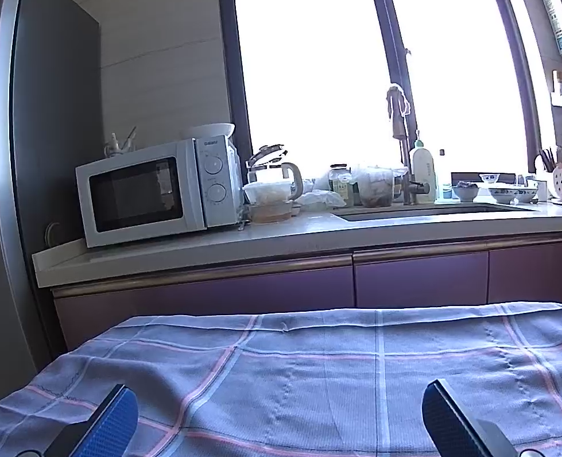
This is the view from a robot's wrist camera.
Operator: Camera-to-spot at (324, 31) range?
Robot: 1.32 metres
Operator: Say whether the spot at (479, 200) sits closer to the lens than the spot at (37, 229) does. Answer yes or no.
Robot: no
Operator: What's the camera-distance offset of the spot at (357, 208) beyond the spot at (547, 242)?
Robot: 0.48 metres
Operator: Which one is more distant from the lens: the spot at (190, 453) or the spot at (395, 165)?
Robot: the spot at (395, 165)
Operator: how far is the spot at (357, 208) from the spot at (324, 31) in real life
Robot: 0.78 metres
